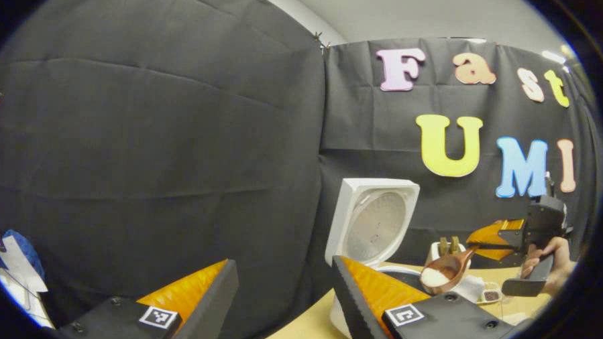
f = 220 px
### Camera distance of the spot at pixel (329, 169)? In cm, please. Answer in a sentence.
The distance between the lens and the spot at pixel (329, 169) is 123.2 centimeters.

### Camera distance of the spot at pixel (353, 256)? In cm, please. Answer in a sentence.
The distance between the lens and the spot at pixel (353, 256) is 50.1 centimeters.

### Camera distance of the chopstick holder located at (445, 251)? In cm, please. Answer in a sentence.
The distance between the lens and the chopstick holder located at (445, 251) is 57.4 centimeters.

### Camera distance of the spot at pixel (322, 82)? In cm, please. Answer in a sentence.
The distance between the lens and the spot at pixel (322, 82) is 133.4 centimeters.

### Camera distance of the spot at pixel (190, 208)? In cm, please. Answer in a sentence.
The distance between the lens and the spot at pixel (190, 208) is 63.3 centimeters.

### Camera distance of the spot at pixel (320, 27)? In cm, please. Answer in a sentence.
The distance between the lens and the spot at pixel (320, 27) is 244.4 centimeters.

